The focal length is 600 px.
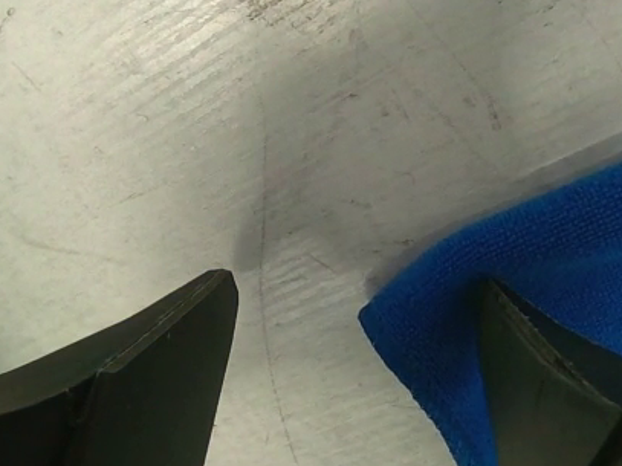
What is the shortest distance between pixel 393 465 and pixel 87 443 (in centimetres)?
12.6

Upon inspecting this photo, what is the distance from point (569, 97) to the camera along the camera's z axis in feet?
0.429

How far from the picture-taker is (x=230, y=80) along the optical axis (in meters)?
0.140

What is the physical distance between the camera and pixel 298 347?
171 mm

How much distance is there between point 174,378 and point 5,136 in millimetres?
82

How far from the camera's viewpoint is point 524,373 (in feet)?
0.325

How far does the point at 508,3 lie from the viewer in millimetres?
124

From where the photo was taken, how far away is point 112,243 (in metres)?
0.164

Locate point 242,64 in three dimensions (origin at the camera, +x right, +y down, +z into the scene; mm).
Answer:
(-15, -38, 138)

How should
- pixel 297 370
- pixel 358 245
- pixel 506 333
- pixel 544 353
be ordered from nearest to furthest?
pixel 544 353 < pixel 506 333 < pixel 358 245 < pixel 297 370

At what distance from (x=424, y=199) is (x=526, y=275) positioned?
0.032 metres

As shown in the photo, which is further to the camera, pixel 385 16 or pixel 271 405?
pixel 271 405

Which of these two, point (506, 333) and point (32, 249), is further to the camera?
point (32, 249)

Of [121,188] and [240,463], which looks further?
[240,463]

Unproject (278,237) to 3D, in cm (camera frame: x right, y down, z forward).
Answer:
(-0.8, 0.1, 15.6)

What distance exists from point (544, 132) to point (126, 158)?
3.99 inches

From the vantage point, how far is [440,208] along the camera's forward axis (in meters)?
0.147

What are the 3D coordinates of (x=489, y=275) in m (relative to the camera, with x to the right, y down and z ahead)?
(0.045, 0.011, 0.147)

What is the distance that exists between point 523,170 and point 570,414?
7.7 cm

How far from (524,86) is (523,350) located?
6.3 cm

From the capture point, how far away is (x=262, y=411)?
183mm

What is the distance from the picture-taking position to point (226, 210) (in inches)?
6.10

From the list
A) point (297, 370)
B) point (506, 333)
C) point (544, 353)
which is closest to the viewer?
point (544, 353)
